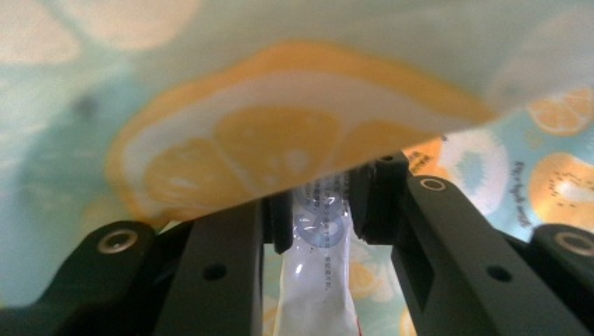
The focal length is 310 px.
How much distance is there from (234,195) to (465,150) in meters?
0.136

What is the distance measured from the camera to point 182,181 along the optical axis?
0.072 m

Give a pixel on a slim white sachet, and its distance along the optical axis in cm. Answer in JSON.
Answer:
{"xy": [313, 279], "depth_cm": 9.3}

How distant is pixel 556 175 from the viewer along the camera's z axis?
0.542 ft

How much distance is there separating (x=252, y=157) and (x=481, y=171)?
138 millimetres

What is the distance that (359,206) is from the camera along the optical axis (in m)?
0.089

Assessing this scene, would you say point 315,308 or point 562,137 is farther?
point 562,137

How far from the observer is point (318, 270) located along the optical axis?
3.67 inches

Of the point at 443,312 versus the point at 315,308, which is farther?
the point at 315,308

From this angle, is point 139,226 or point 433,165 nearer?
point 139,226

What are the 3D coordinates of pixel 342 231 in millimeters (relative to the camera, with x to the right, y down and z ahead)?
(14, 20, 96)

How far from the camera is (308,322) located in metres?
0.092

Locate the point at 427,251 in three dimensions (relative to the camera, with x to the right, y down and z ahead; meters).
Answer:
(0.028, 0.018, 0.065)

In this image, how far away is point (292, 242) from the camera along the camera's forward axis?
0.299ft

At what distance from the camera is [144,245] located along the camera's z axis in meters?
0.060

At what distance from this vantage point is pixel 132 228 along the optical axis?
2.55 inches

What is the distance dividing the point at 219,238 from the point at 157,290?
1.7cm
